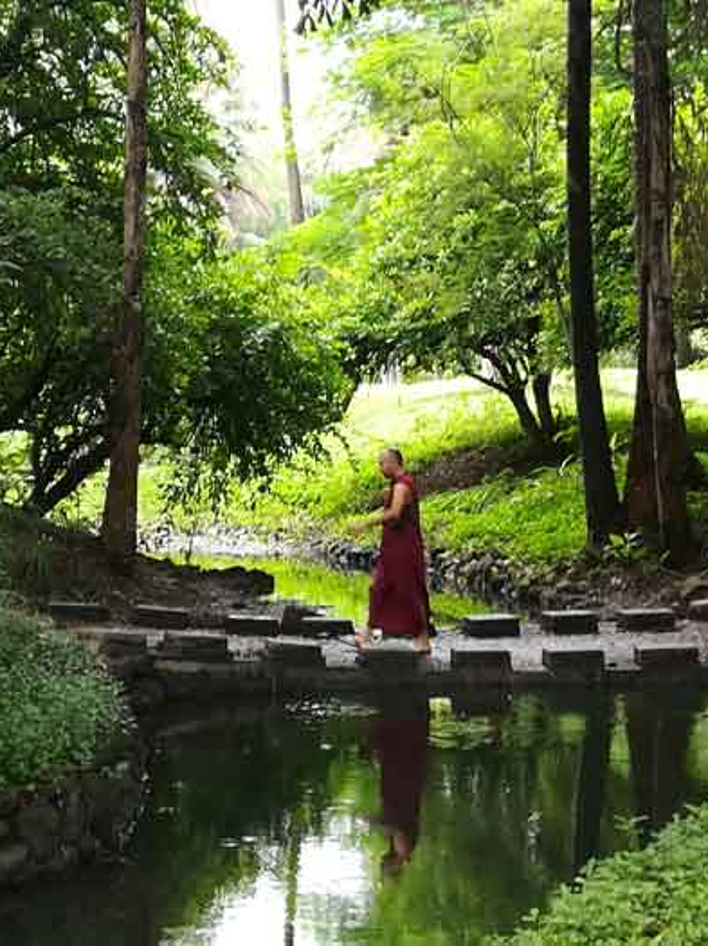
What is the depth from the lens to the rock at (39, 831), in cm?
805.1
